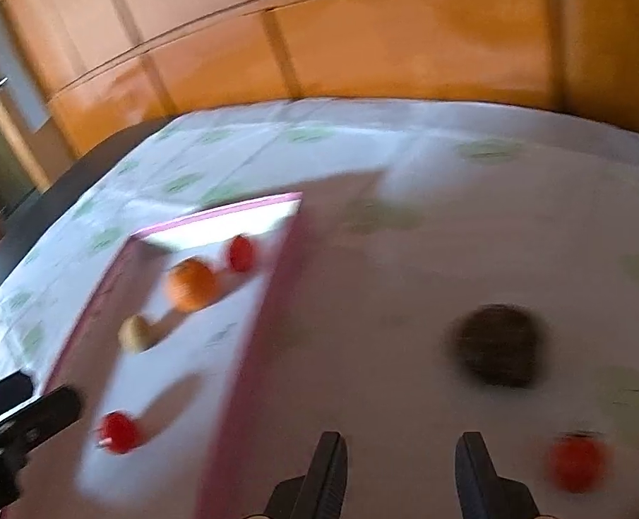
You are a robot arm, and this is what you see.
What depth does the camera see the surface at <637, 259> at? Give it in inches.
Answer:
8.9 inches.
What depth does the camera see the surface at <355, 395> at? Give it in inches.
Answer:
8.8 inches.
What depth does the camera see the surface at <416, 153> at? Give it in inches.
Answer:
15.1 inches.
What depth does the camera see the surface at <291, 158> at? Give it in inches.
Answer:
17.8 inches.
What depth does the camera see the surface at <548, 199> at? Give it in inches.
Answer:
11.4 inches.
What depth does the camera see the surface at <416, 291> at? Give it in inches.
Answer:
10.4 inches.
